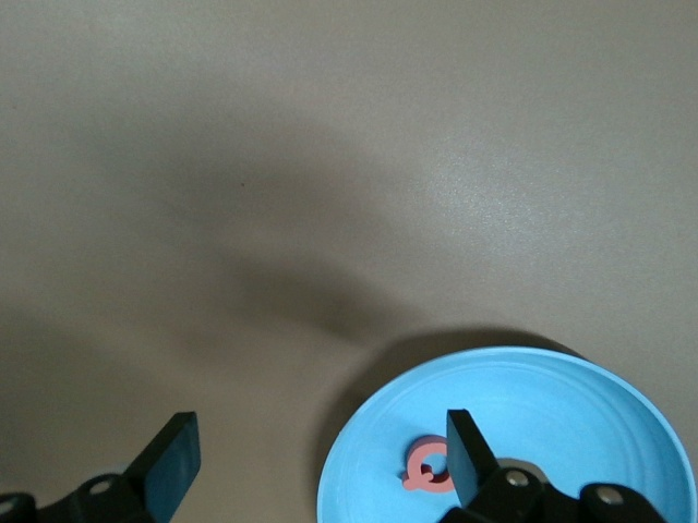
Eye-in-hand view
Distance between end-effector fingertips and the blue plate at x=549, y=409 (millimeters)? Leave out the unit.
136
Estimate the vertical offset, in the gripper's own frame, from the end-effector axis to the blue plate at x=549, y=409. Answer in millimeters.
27 down
